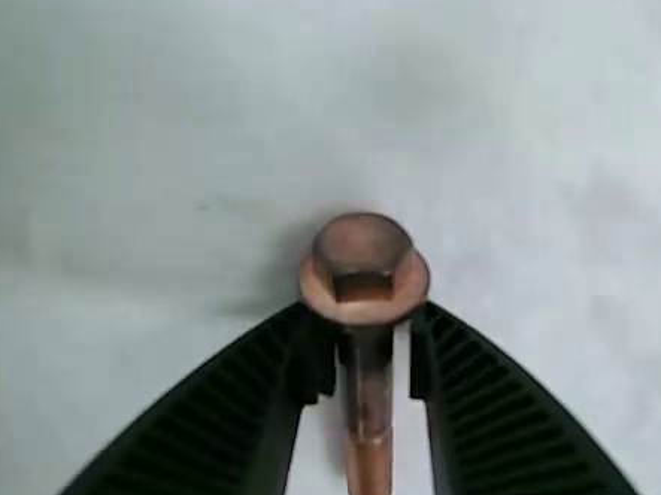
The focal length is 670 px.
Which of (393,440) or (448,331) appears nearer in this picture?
(448,331)

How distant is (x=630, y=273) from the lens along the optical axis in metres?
0.119

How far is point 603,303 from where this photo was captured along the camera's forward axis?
0.404 feet

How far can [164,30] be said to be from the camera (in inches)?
3.75

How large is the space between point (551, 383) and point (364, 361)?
0.145 ft

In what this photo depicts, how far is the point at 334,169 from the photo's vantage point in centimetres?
10.8

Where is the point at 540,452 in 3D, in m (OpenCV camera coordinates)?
(0.028, 0.027, 0.089)

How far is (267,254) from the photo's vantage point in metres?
0.117

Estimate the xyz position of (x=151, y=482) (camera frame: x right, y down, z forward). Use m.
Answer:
(-0.023, 0.030, 0.089)

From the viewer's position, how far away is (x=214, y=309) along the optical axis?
4.90 inches

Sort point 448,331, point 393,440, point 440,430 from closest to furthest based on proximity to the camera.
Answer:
1. point 440,430
2. point 448,331
3. point 393,440

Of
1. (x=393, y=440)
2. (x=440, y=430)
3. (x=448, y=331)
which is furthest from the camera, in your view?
(x=393, y=440)

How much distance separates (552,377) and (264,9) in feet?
0.295

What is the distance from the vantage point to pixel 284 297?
4.82 inches

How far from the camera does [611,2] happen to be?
92 millimetres

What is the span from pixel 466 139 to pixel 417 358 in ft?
0.121

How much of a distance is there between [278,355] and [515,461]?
0.144 ft

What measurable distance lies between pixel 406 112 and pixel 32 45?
54 millimetres

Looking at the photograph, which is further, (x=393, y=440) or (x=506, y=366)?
(x=393, y=440)

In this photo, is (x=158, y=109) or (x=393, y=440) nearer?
(x=158, y=109)

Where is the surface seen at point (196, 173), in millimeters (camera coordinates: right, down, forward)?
(-21, -12, 108)

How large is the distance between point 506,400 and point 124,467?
0.177 feet

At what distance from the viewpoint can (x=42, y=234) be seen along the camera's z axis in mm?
115
